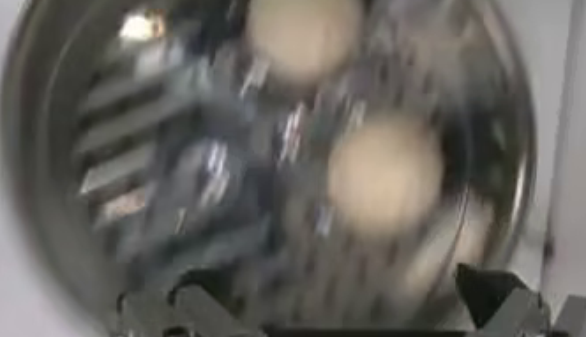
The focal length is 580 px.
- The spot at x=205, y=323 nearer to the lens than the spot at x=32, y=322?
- Yes.
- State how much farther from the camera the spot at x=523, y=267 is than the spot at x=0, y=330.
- 9 centimetres.
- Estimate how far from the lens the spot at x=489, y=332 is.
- 16 centimetres.
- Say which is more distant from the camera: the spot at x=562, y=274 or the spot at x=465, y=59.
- The spot at x=562, y=274.
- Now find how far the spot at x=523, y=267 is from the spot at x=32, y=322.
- 44 centimetres.
